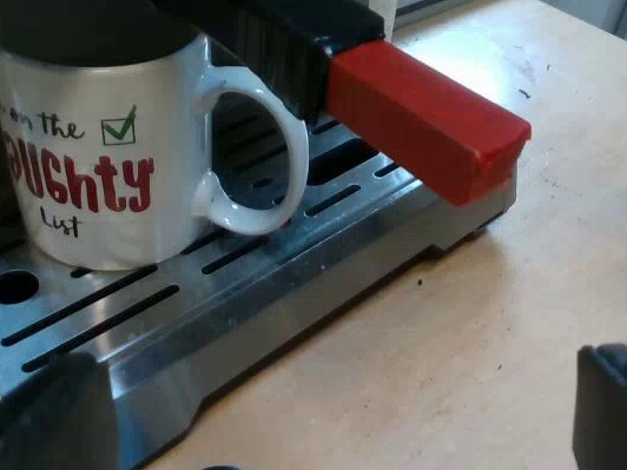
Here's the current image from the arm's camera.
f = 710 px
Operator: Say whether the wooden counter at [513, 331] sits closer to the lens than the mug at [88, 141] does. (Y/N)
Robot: N
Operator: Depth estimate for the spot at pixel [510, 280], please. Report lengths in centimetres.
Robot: ~40 centimetres
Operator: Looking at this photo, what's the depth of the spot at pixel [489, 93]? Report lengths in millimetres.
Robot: ~550 millimetres
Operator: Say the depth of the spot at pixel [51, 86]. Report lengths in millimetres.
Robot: ~240 millimetres
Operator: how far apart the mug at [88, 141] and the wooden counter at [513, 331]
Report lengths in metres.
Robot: ~0.23 metres
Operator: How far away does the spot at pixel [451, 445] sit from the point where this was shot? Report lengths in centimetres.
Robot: ~32 centimetres
